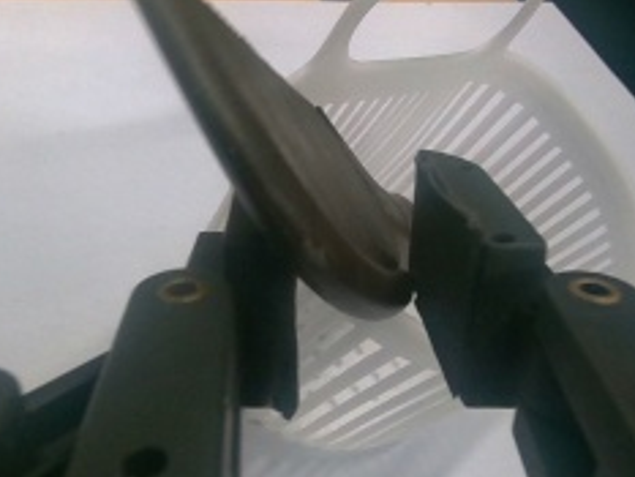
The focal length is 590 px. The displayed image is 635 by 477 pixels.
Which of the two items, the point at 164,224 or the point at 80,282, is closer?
the point at 80,282

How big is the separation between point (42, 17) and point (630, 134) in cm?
43.2

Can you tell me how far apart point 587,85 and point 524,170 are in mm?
316

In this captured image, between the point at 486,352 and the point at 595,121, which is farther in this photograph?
the point at 595,121

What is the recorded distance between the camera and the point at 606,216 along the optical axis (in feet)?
0.651

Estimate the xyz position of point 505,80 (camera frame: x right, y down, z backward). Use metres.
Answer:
(0.068, -0.057, -0.214)

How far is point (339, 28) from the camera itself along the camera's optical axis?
0.137 meters

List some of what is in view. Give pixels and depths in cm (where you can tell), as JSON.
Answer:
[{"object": "comb", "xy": [284, 164]}, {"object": "slotted basket", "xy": [557, 164], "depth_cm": 21.8}]

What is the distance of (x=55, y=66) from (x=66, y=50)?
0.039ft

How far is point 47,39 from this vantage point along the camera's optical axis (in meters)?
0.241

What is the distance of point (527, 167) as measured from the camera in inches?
8.88

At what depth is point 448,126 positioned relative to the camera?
229 millimetres

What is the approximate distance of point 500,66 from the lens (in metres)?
0.209

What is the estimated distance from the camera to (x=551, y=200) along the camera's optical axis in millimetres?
218

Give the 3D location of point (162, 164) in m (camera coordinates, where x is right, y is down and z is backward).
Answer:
(-0.061, -0.029, -0.233)

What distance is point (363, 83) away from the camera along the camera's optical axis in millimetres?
164

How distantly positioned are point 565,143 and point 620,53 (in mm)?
471

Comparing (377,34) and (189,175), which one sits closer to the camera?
(189,175)
